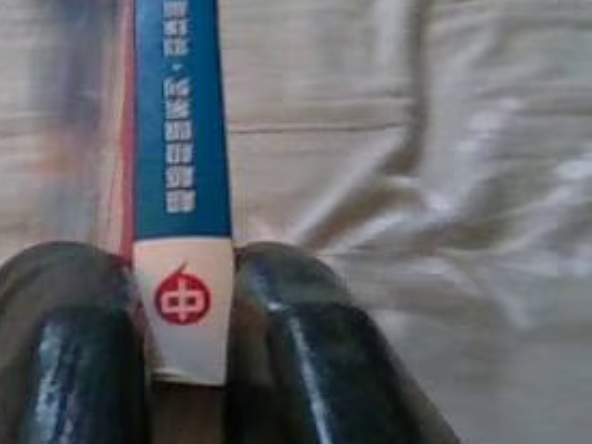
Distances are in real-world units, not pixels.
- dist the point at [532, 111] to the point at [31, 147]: 25 cm.
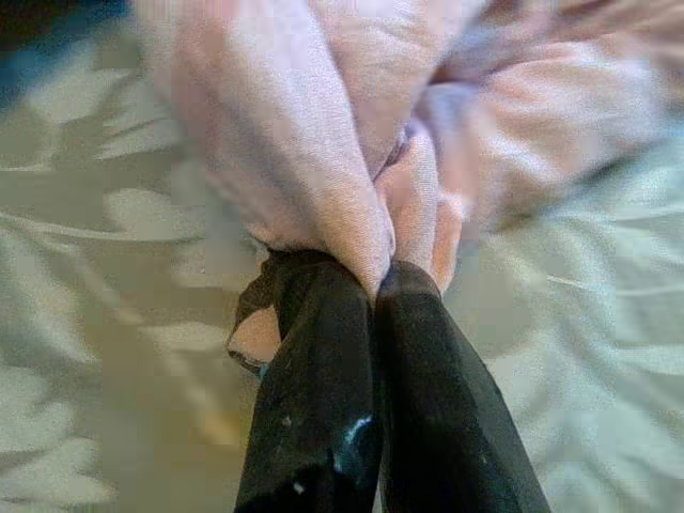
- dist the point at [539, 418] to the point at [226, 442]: 8 cm.
